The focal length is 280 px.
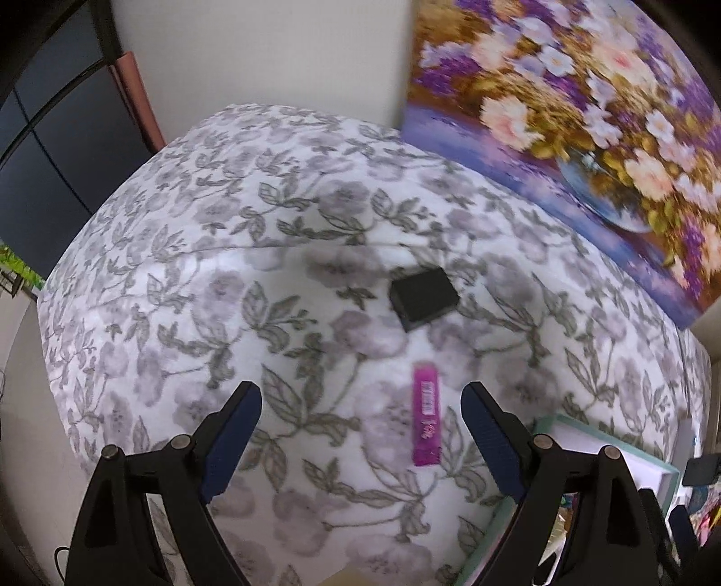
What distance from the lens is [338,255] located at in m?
0.263

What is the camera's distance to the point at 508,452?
68mm

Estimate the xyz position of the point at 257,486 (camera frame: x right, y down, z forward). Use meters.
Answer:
(-0.084, 0.146, 0.185)

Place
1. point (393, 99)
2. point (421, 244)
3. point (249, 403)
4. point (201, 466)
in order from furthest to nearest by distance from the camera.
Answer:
point (393, 99) → point (421, 244) → point (249, 403) → point (201, 466)

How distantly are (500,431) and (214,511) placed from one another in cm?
24.2

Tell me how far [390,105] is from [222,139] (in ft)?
1.051

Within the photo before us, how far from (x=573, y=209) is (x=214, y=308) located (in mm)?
459

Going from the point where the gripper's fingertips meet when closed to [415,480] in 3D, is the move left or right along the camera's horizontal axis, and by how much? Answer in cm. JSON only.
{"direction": "right", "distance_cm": 4.5}

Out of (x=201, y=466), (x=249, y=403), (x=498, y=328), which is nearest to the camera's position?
(x=201, y=466)

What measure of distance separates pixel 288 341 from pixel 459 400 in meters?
0.157

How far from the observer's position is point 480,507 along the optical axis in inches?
6.71

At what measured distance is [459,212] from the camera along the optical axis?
0.301 meters

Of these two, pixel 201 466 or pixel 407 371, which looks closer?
pixel 201 466

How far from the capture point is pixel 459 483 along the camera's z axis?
0.182 meters

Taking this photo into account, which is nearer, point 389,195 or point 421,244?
point 421,244

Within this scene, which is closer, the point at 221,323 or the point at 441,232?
the point at 221,323

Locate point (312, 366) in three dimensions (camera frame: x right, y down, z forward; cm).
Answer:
(-3.9, 4.8, 23.0)

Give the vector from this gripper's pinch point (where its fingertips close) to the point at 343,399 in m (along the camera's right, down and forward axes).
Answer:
(-0.013, 0.038, 0.087)

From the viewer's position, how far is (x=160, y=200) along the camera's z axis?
0.346 metres

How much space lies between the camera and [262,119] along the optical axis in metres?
0.437

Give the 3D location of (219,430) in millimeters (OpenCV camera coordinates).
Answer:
(-46, 39, 76)

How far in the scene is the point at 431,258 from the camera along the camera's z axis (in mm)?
256

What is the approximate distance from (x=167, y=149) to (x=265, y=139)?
10.99 inches

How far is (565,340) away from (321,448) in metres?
0.258

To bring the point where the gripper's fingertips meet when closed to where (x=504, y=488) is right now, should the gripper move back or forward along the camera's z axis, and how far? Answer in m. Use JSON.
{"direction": "back", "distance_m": 0.065}

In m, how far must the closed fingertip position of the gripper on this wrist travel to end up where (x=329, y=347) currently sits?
0.110

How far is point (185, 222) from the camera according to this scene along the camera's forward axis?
316mm
